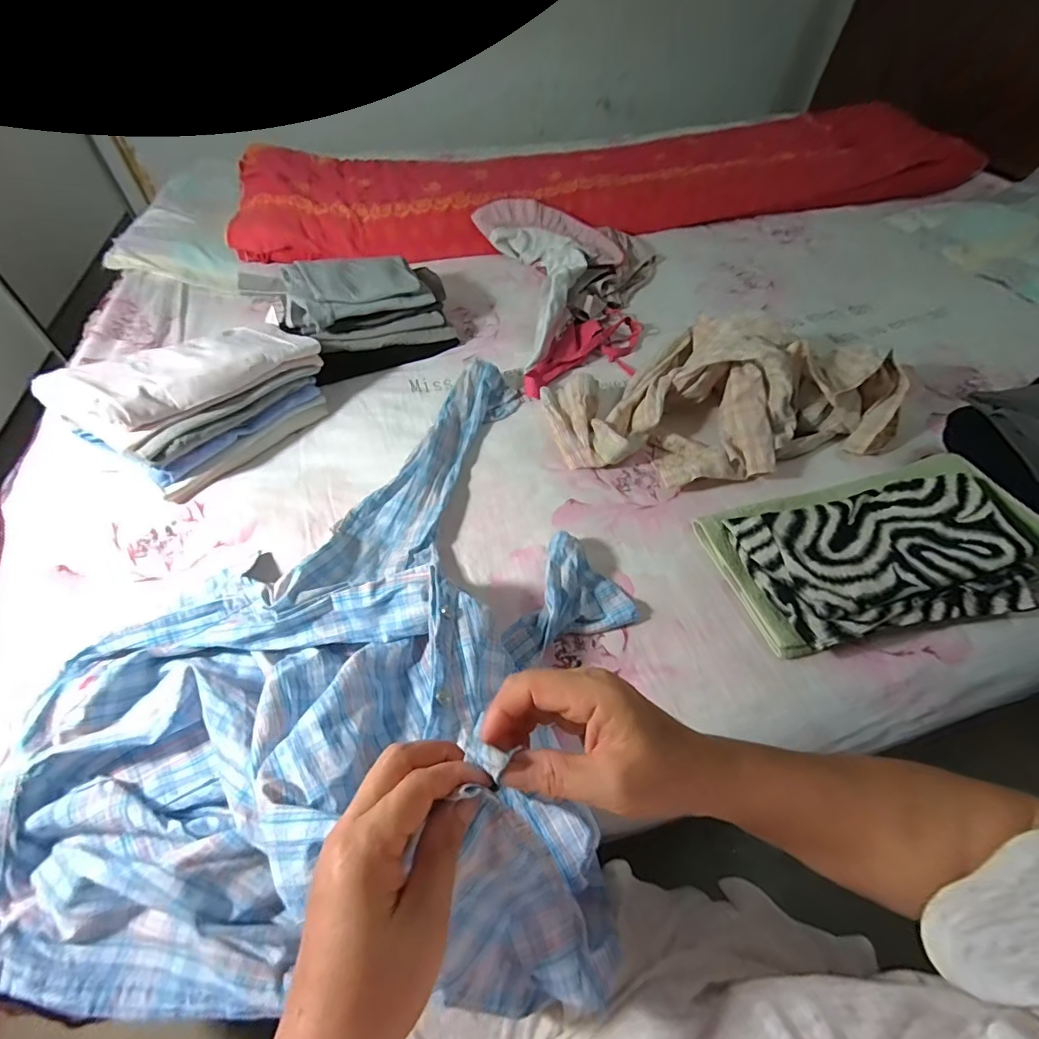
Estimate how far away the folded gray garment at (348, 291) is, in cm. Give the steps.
Edges: (284, 300), (430, 288)
Actual span ≈ 23.1 cm
Span in the image = √((430 - 284)² + (300 - 288)²) = 146 px
Focal length ≈ 480 px
Depth = focal length · actual span / span in the image = 480 · 23.1 / 146 = 75.9 cm
